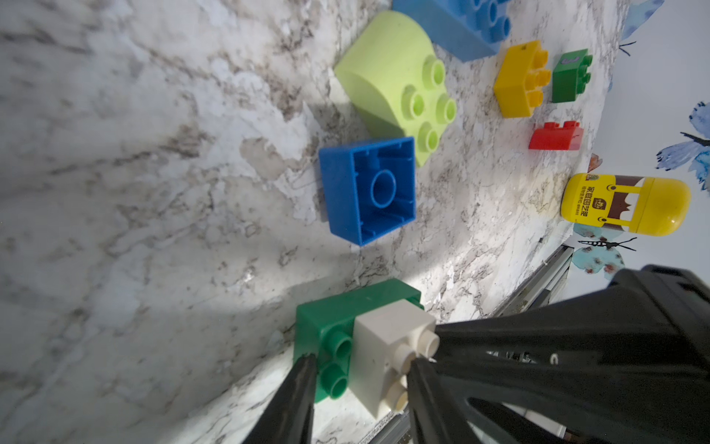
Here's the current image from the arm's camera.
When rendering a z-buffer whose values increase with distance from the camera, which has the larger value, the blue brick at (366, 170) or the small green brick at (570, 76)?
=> the small green brick
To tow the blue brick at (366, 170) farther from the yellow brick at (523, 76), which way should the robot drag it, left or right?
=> left
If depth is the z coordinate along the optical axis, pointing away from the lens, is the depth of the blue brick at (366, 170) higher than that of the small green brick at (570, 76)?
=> no
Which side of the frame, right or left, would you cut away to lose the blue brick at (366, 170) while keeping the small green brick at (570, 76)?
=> left
